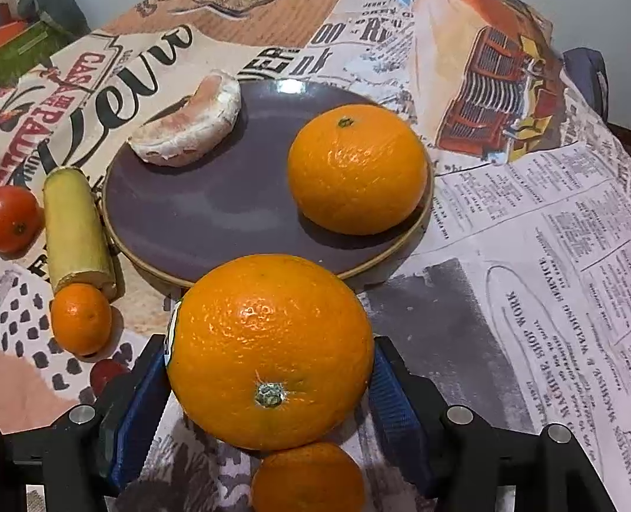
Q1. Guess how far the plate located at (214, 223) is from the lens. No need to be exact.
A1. ~8in

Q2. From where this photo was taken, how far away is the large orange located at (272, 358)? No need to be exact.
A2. ~3in

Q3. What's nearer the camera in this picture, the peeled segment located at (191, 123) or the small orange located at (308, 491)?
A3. the small orange

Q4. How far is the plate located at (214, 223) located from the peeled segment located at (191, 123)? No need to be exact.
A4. ~3in

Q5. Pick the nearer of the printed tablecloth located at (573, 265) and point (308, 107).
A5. the printed tablecloth located at (573, 265)

